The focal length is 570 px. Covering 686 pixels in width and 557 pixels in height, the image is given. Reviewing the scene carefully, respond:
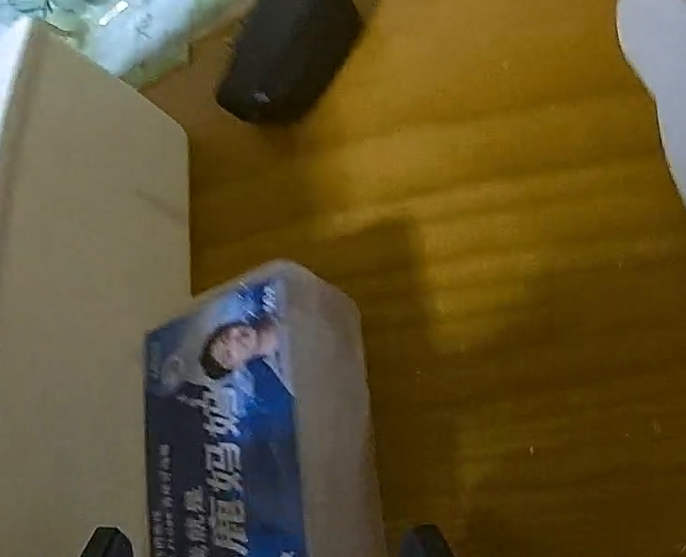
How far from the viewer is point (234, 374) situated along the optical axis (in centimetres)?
13.5

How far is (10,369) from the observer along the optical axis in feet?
0.40

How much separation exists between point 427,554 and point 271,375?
5.6 cm

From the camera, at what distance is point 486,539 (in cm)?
12.4

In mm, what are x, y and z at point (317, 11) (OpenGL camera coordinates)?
(-6, 97, -189)

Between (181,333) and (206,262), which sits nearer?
(181,333)

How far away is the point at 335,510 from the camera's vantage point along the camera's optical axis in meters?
0.12

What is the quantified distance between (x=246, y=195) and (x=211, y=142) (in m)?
0.04

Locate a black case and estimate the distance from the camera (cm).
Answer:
(292,49), 18.8 cm

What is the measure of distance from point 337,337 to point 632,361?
0.07m

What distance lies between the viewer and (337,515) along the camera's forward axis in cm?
12.2

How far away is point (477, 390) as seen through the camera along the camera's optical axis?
139mm

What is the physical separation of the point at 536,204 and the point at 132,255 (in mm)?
123

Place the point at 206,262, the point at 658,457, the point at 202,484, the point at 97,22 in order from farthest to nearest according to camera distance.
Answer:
the point at 97,22, the point at 206,262, the point at 202,484, the point at 658,457

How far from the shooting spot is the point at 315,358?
0.14 meters

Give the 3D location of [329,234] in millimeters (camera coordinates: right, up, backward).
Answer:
(-4, 14, -180)

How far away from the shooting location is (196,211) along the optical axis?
0.22m

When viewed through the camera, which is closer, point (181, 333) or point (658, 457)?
point (658, 457)

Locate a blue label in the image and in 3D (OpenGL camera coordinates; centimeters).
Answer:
[260,449], at (-1.9, -3.9, -12.4)
